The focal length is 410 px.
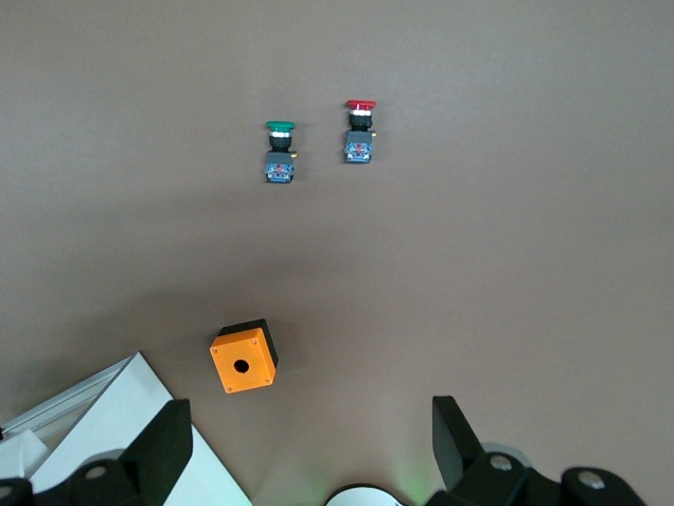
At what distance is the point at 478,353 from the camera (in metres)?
0.644

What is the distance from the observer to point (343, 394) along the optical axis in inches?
26.32

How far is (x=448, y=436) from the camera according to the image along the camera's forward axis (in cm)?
12.5

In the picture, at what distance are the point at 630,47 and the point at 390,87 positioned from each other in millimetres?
306

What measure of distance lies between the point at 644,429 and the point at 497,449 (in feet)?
0.814

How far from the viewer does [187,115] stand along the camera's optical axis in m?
0.548

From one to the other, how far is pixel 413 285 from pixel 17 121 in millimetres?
595

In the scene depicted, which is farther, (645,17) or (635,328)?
(635,328)

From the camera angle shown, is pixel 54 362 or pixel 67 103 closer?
pixel 67 103

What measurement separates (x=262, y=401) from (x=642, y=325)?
2.016 feet

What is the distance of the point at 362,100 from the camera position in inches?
21.25

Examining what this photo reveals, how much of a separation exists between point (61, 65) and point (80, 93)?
39 millimetres

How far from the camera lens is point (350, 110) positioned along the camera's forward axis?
542mm

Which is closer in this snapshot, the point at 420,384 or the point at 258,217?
the point at 258,217

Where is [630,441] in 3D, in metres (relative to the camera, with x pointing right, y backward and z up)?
(0.500, -0.689, -0.322)

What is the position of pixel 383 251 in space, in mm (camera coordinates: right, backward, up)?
(67, -599, 2)

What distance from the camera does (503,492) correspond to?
0.093m

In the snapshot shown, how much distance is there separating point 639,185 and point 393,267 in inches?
14.21

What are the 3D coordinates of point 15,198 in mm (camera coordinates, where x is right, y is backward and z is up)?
(-459, -583, 77)

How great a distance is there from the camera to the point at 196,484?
24.35 inches

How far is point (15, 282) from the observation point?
0.620m
